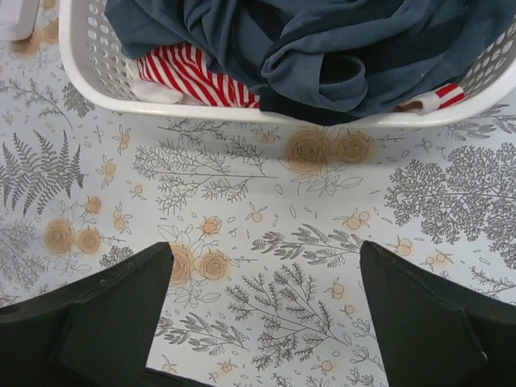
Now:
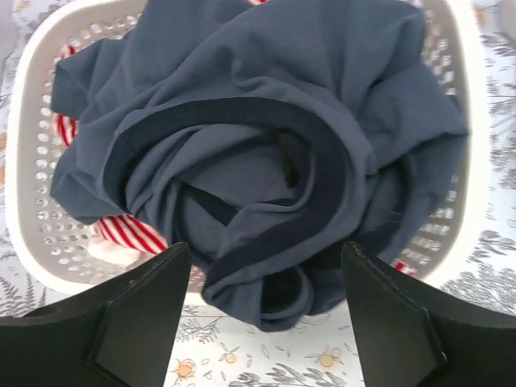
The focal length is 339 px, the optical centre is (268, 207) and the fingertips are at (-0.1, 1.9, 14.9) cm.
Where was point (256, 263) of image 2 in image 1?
[320, 33]
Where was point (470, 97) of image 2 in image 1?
out of view
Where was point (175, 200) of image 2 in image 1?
[234, 8]
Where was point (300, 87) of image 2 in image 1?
out of view
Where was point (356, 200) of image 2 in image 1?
out of view
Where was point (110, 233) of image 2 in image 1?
[155, 72]
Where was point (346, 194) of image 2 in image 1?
out of view
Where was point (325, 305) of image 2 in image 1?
[378, 104]
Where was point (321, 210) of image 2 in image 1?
[387, 2]
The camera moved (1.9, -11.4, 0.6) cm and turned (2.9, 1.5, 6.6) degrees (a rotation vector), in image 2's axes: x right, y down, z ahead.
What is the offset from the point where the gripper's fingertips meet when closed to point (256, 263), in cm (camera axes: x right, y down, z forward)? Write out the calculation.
Match in image 1: (320, 33)
Lens distortion: small
Without the rotation = (320, 33) rotated by (-2.9, -1.5, -6.6) degrees = (291, 50)
Disparity in y = 50 - 263 = -213 px
Pixels from centre = 50 - 207 = -157 px
Depth = (focal length * move down - pixels from centre * move ahead) / disparity = (339 * (-11.4) - (-157) * 0.6) / (-213) = (-3864.6 - (-94.2)) / (-213) = -3770.4 / (-213) = 17.7 cm
Right of the camera = (x - centre x) * depth / focal length = (256 - 268) * 17.7 / 339 = -0.6 cm
Down from the camera = (y - centre y) * depth / focal length = (263 - 207) * 17.7 / 339 = 2.9 cm
Offset = (right, down, depth) - fingertips = (-0.6, 2.9, 17.7) - (-0.1, 1.9, 14.9) = (-0.5, 1.0, 2.8) cm
Between the fingers? no
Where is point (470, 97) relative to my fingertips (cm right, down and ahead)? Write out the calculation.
Match in image 1: out of view, so can't triangulate
Estimated depth ≈ 20.7 cm
Right of the camera ≈ 12.5 cm
Down from the camera ≈ -6.8 cm
Offset = (right, down, depth) - fingertips = (12.5, -6.8, 20.7) - (-0.1, 1.9, 14.9) = (12.6, -8.7, 5.8) cm
Between the fingers? no
